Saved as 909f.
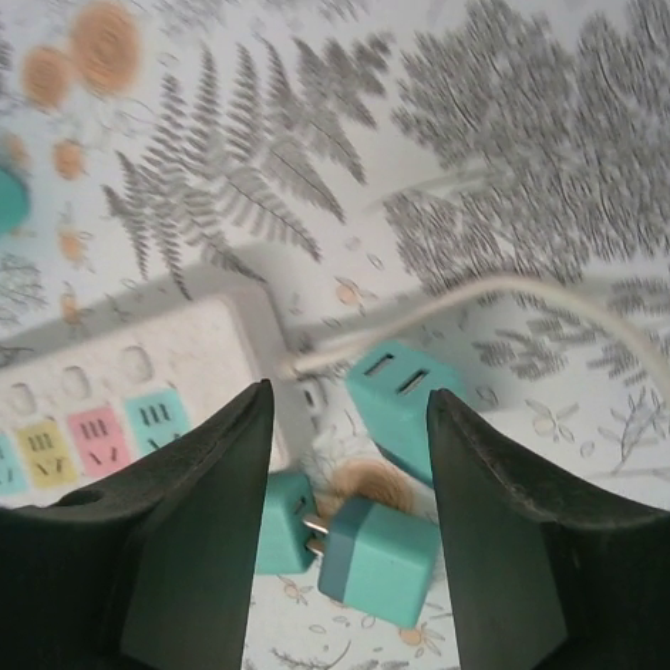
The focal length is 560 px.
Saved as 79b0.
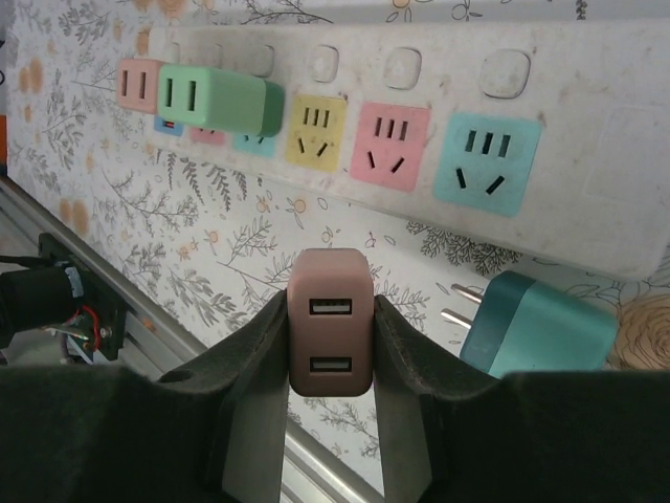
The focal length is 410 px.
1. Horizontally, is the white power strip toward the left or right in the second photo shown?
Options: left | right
right
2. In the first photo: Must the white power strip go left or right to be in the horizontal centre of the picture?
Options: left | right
right
